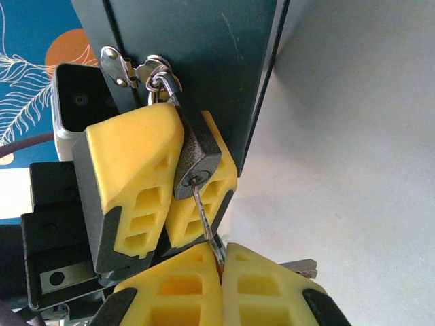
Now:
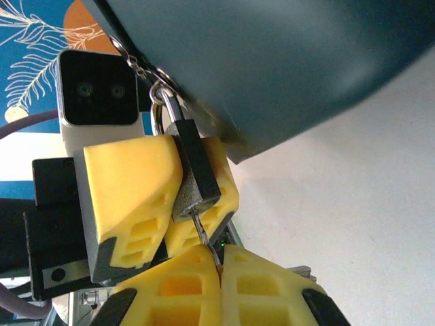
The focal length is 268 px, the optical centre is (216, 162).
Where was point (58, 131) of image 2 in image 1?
hidden
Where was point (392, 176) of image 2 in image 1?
[346, 148]
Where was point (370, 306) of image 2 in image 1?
[346, 286]
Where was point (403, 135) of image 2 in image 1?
[348, 107]
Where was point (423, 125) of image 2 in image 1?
[362, 92]
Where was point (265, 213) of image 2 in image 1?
[247, 219]
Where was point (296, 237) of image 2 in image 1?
[275, 235]
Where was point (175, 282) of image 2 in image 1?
on the gripper
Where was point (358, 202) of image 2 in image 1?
[322, 182]
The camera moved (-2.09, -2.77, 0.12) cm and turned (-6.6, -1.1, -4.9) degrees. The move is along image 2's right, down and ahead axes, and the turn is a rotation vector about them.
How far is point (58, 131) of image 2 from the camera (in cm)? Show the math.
In image 1: hidden, so can't triangulate
Estimated depth: about 62.8 cm
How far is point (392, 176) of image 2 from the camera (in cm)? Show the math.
In image 1: (346, 148)
Lens distortion: small
Corrected for the turn = (346, 148) rotated by (6.6, 1.1, 4.9) degrees = (356, 128)
Parallax in y = 128 - 176 = -48 px
Pixels from centre = 128 - 162 = -34 px
Depth = (focal length * move down - pixels from centre * move ahead) / parallax = (268 * (-2.77) - (-34) * 0.12) / (-48) = (-742.36 - (-4.08)) / (-48) = -738.28 / (-48) = 15.4 cm
